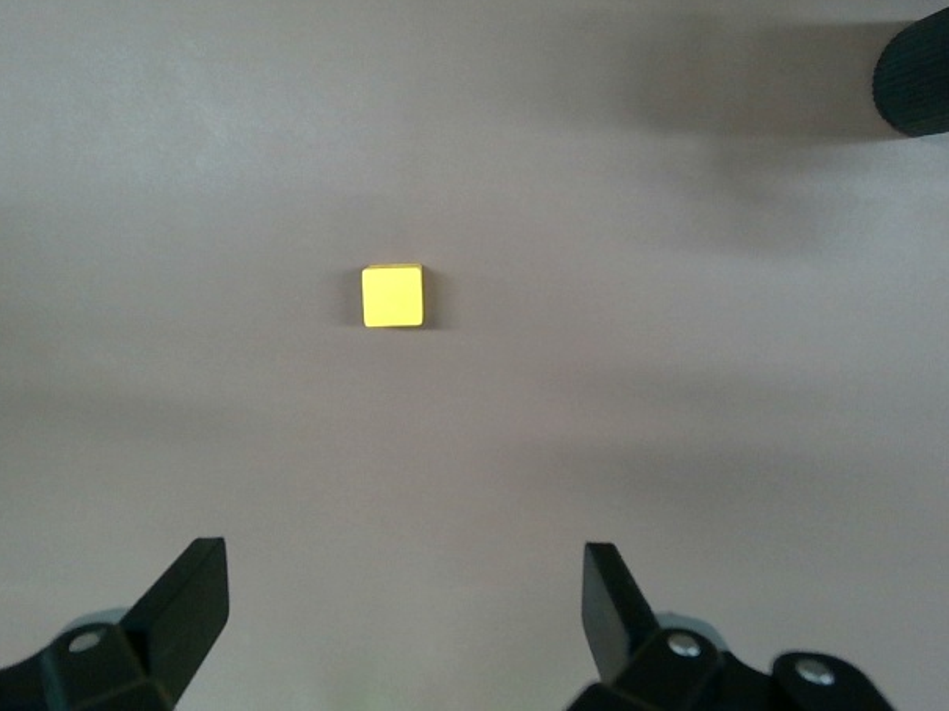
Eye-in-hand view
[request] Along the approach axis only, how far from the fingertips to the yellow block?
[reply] about 357 mm
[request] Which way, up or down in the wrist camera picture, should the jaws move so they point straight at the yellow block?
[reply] up
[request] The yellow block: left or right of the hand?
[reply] left
